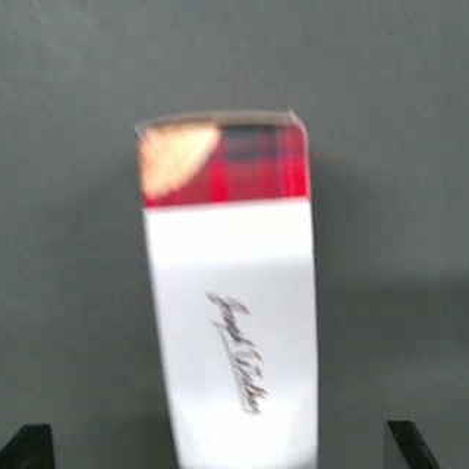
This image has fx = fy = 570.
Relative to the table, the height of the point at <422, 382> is zero centimetres.
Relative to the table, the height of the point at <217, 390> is nine centimetres.
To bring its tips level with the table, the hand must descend six centimetres.
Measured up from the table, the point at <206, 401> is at nine centimetres.
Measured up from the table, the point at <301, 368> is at nine centimetres.
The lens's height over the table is twenty-one centimetres.
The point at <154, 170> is nine centimetres above the table.
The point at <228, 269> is nine centimetres above the table.
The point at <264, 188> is nine centimetres above the table.
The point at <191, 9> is zero centimetres above the table.
